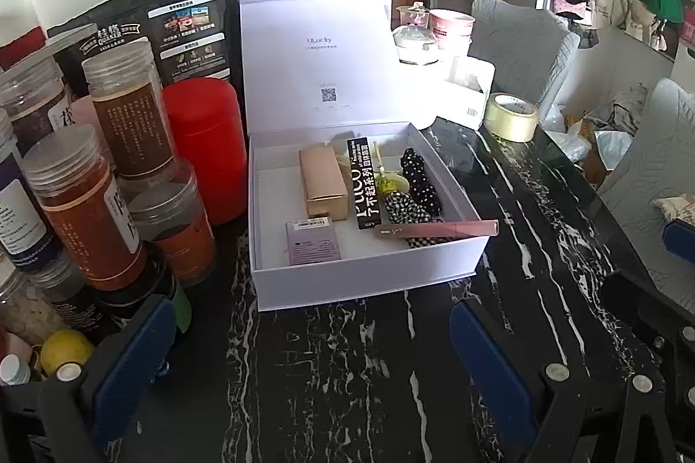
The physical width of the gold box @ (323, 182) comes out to 46 millimeters.
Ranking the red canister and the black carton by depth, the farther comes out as the black carton.
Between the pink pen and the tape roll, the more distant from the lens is the tape roll.
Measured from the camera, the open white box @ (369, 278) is 305 millimeters away.
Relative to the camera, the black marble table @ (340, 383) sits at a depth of 257 millimeters.
